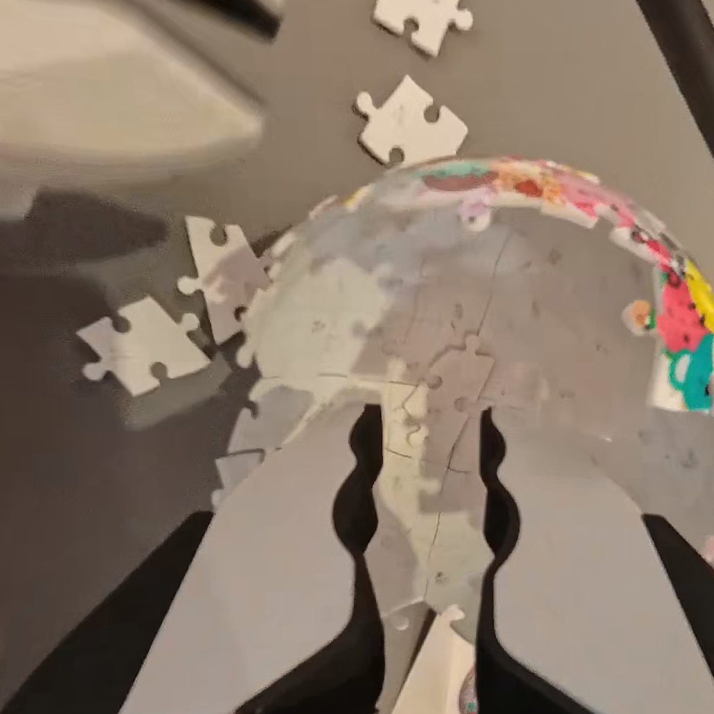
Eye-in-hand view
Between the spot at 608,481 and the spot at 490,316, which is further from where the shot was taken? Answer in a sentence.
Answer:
The spot at 490,316 lies farther out.
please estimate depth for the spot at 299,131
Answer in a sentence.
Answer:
It's roughly 207 mm from the lens.
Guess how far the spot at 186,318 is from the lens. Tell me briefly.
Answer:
Maybe 203 mm.
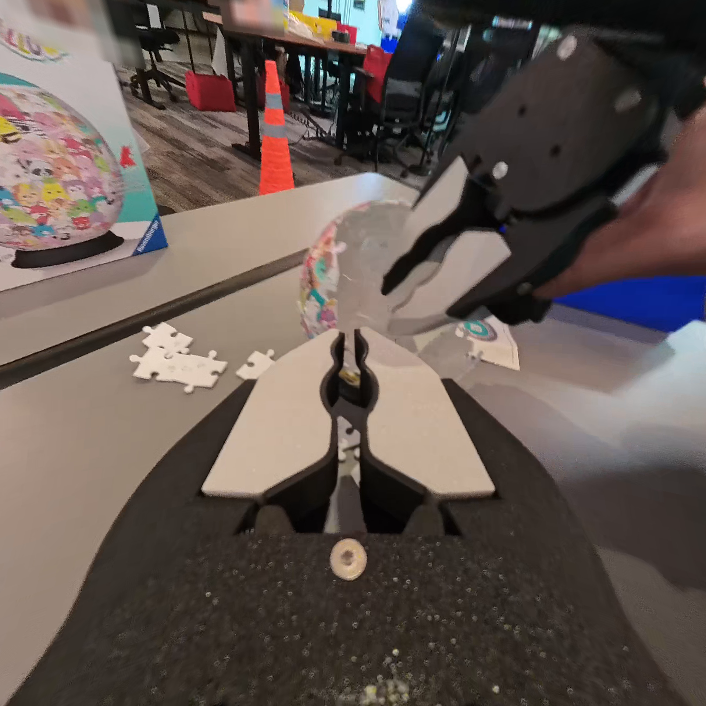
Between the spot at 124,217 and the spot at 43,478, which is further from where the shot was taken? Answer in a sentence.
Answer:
The spot at 124,217 lies farther out.
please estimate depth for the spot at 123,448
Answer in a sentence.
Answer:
It's roughly 180 mm from the lens.
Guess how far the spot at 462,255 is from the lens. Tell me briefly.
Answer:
Maybe 145 mm.
